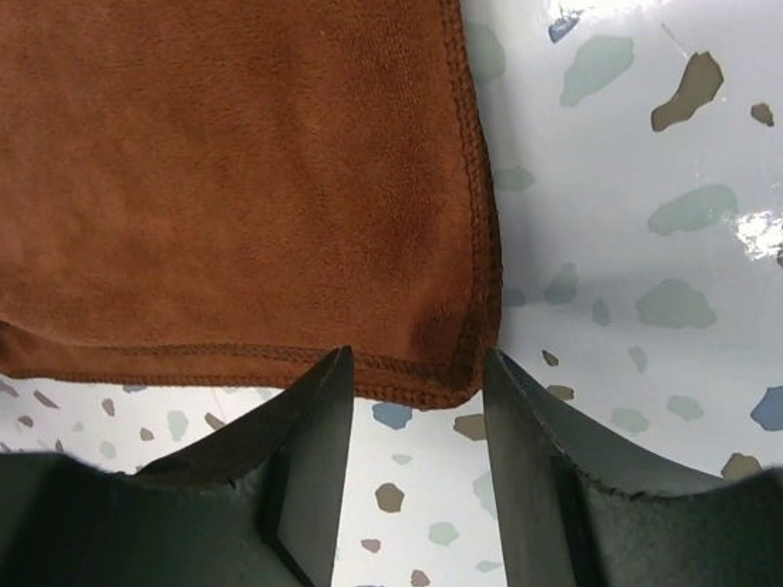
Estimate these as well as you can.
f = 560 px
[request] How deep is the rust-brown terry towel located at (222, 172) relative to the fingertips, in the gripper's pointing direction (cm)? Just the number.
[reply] 7.0
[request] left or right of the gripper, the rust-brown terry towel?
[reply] left
